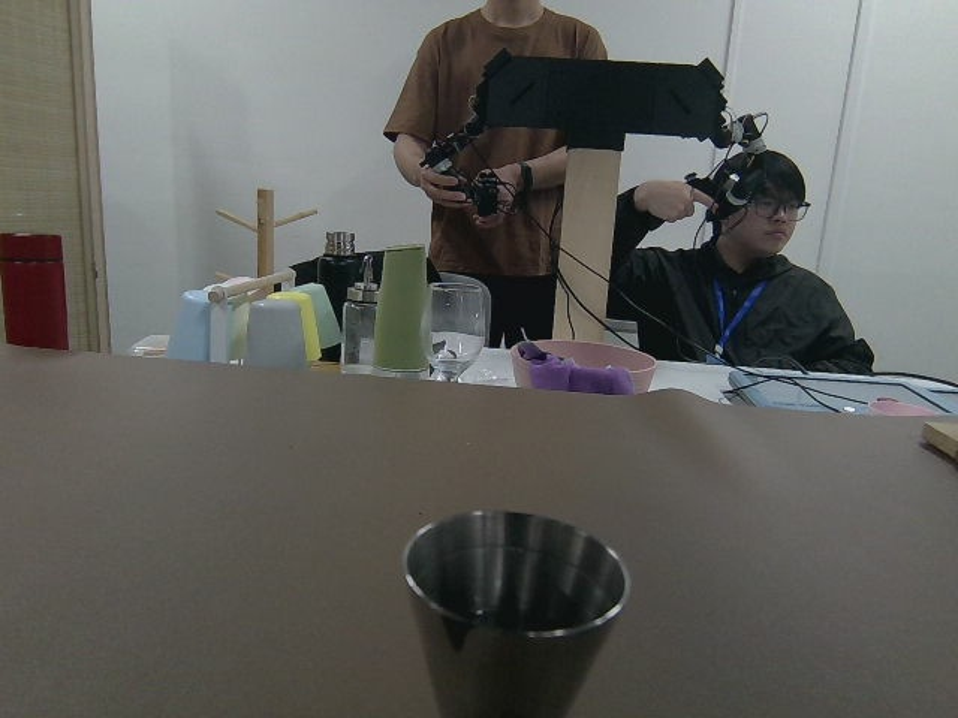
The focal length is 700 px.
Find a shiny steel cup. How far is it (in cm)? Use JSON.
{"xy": [520, 594], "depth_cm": 17.1}
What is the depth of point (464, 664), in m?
0.139
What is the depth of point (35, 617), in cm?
30.6
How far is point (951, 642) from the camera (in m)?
0.330
